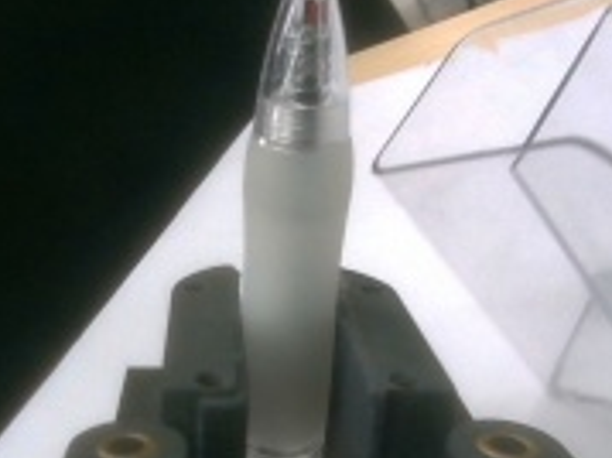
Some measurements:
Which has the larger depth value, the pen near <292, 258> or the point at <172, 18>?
The point at <172, 18>.

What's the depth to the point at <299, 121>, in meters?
Approx. 0.078 meters.

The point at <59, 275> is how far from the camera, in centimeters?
Approx. 124.5 centimeters.

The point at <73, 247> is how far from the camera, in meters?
Approx. 1.264 meters.

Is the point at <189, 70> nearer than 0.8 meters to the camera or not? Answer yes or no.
No.

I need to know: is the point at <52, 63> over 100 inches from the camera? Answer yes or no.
No.

